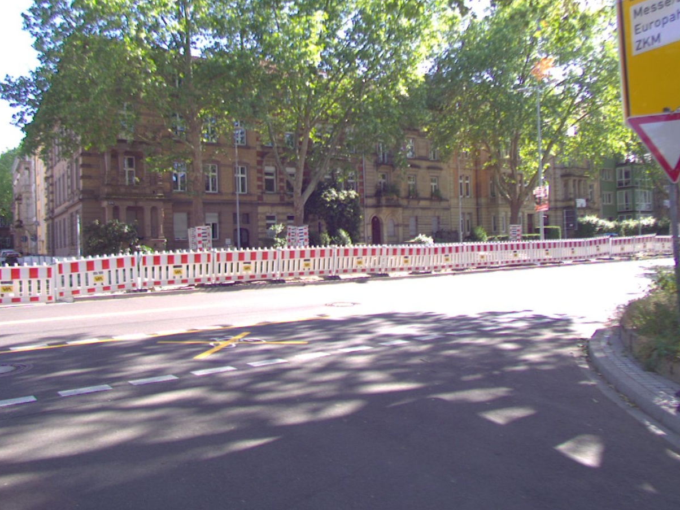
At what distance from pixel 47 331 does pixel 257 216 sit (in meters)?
35.2

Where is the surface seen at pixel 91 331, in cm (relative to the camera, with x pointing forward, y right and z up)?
(936, -425, -127)

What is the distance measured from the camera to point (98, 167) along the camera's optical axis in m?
35.6

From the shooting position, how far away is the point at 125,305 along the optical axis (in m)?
13.3

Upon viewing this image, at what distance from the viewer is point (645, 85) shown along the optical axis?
8059 millimetres

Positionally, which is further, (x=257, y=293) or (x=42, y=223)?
(x=42, y=223)

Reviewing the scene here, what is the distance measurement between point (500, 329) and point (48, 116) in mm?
27064

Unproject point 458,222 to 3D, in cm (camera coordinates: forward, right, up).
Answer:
(5875, 1200, 325)

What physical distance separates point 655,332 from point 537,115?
40578 mm

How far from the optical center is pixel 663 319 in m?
6.62

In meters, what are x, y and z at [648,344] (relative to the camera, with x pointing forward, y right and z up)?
(7.79, 4.01, -1.13)

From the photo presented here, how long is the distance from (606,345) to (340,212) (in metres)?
38.9

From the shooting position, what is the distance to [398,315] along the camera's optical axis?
1102 centimetres

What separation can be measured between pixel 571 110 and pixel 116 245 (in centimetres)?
3471

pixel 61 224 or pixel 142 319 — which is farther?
pixel 61 224

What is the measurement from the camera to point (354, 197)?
1853 inches

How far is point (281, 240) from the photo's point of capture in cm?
4244

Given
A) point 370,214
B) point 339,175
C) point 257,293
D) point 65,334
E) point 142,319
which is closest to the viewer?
point 65,334

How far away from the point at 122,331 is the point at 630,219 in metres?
79.8

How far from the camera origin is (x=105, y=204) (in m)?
34.5

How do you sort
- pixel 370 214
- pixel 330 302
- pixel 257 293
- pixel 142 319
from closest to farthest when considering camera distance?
1. pixel 142 319
2. pixel 330 302
3. pixel 257 293
4. pixel 370 214

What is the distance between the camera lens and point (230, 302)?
45.9ft

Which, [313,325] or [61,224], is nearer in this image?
[313,325]
